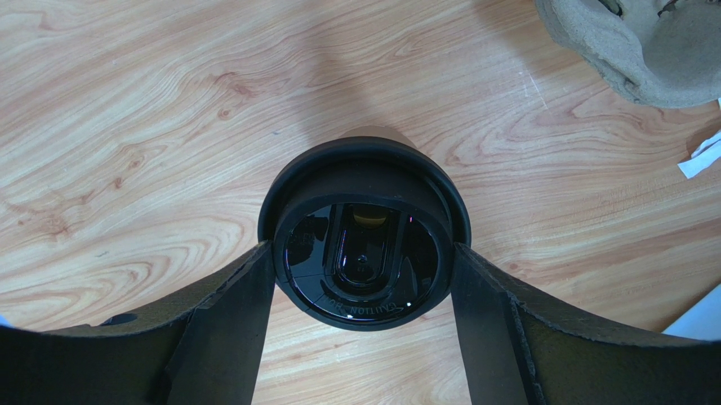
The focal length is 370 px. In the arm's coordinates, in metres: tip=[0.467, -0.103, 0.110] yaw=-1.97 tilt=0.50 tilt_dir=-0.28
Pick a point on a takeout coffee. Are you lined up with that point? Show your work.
Takeout coffee: at (364, 202)
Going straight down, the gripper lands at: (363, 252)
Gap right in the picture ≈ 0.001 m
Gap up in the picture ≈ 0.028 m
Picture right, in the arm's axes = (cos(yaw), sin(yaw)) = (cos(-1.97), sin(-1.97)) = (-0.389, -0.921)
Picture up, in the arm's axes = (-sin(yaw), cos(yaw)) = (0.921, -0.389)
Move = gap right * picture right + gap up * picture up = 0.001 * (-0.389, -0.921) + 0.028 * (0.921, -0.389) = (0.025, -0.012) m
Target = tip + move = (0.467, -0.103) + (0.025, -0.012) = (0.492, -0.115) m
Distance to move = sqrt(0.025^2 + (-0.012)^2) = 0.028 m
Lined up (within 0.02 m)? 0.028 >= 0.02, so no
